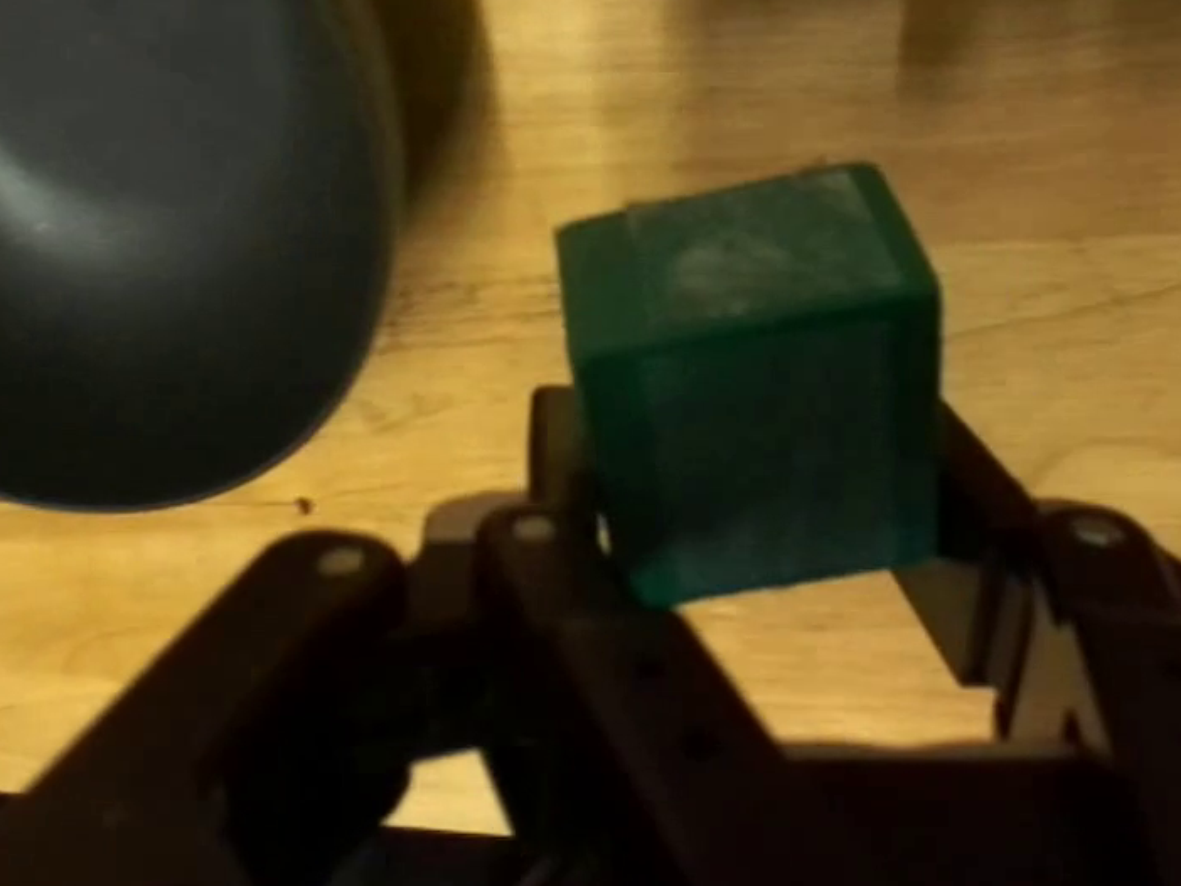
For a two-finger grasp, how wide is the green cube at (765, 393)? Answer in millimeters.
About 39 millimeters
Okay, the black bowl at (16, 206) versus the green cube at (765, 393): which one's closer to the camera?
The green cube
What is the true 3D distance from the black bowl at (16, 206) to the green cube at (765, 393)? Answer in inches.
About 8.5 inches
